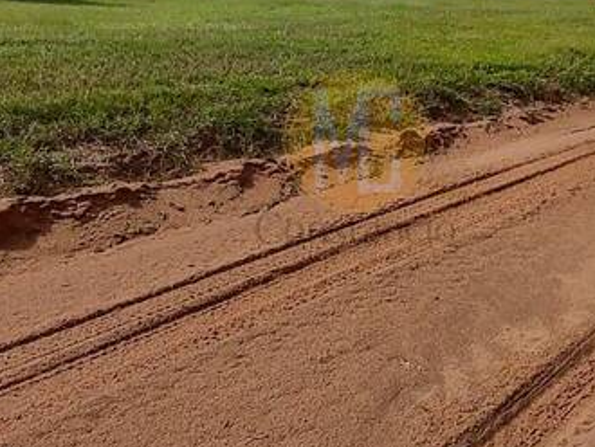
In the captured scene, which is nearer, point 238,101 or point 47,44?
point 238,101

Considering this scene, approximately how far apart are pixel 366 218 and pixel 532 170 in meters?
1.85

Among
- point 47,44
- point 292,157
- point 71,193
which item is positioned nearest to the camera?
point 71,193

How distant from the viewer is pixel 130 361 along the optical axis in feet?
10.2

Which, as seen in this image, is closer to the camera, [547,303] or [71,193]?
[547,303]

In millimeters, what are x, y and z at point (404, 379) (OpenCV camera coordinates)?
(442, 632, 3024)

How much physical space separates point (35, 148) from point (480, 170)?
3201mm

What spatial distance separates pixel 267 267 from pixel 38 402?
1379 mm

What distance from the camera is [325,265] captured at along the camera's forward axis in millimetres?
3938

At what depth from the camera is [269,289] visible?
3.69 metres

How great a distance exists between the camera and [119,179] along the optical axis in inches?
187

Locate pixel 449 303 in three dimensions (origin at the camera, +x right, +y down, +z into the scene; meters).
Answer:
(0.76, 0.39, 3.62)

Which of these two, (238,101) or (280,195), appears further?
(238,101)

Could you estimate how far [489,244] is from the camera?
14.0ft

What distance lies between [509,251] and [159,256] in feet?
6.46

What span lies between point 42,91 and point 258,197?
239 centimetres

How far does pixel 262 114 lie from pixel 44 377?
10.9ft

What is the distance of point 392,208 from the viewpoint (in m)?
4.72

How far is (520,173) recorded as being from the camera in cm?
553

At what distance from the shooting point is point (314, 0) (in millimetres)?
23248

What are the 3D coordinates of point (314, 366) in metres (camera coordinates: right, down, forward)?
(0.08, 0.59, 3.10)

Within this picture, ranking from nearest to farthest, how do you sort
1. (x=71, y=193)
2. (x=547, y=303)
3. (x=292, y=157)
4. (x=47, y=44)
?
(x=547, y=303), (x=71, y=193), (x=292, y=157), (x=47, y=44)

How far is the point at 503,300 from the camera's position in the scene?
366 centimetres
